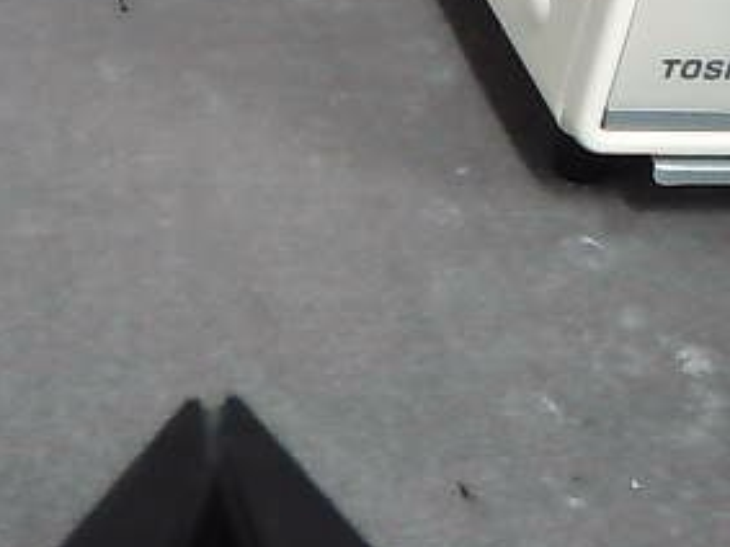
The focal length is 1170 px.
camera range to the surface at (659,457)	30 cm
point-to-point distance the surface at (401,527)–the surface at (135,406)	7 cm
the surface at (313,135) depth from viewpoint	40 cm
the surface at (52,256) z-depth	33 cm
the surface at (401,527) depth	27 cm
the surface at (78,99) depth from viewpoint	40 cm
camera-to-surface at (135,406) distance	29 cm
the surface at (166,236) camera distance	34 cm
